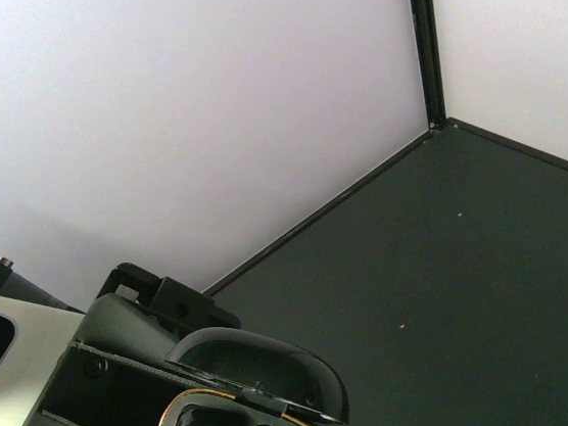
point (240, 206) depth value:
31.7 inches.
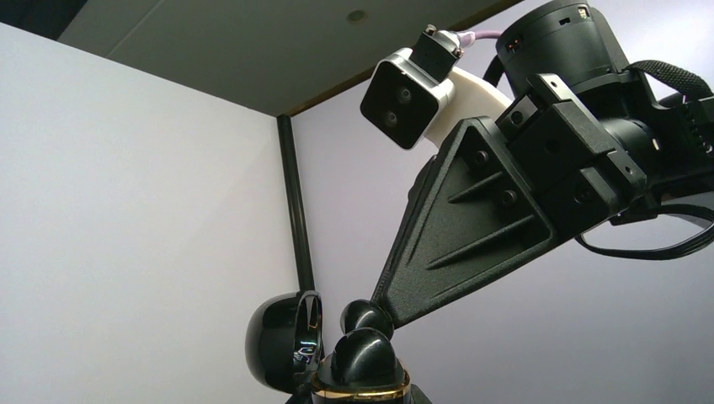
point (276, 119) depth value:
40.7 inches.
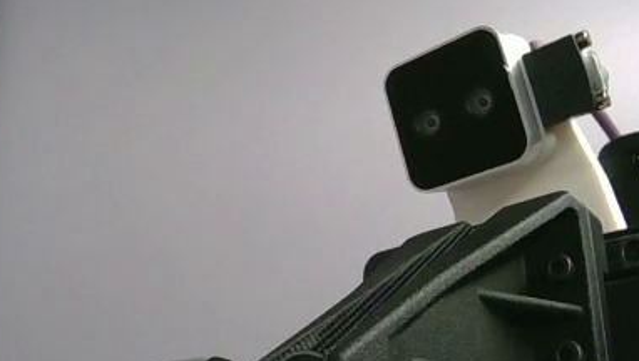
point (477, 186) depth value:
8.6 inches.
